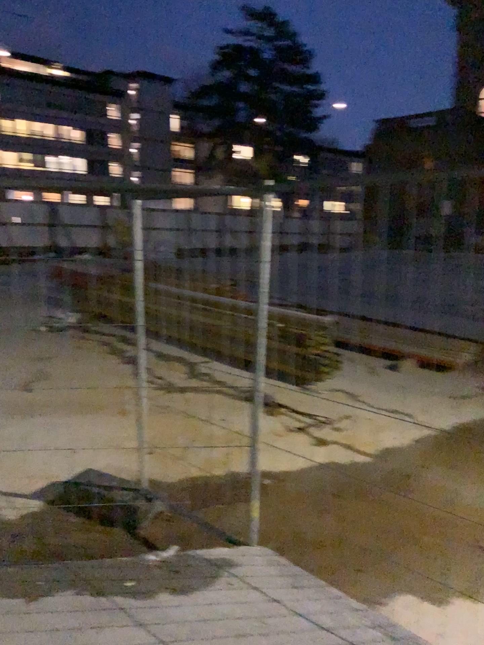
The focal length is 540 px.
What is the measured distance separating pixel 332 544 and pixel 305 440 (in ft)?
4.59

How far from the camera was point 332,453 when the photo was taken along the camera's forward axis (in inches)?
166

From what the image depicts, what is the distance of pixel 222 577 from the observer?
2.36 metres

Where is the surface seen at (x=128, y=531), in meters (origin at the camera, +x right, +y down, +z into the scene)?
(-0.64, 1.24, 3.06)

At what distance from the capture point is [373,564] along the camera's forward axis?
112 inches

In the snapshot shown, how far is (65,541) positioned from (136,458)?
117 cm

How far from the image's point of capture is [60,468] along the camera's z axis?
12.6 ft

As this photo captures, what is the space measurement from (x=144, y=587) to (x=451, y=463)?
2.73 meters

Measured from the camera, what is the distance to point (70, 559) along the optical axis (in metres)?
2.60

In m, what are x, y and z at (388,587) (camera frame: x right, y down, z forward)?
(0.73, 1.36, 2.67)

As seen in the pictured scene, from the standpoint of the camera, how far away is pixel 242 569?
240 centimetres

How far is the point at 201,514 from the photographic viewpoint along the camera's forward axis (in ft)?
11.0

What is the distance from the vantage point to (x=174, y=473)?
12.6 feet

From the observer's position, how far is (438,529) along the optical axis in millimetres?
3223

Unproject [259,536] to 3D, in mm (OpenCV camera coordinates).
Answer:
(109, 1294, 3131)
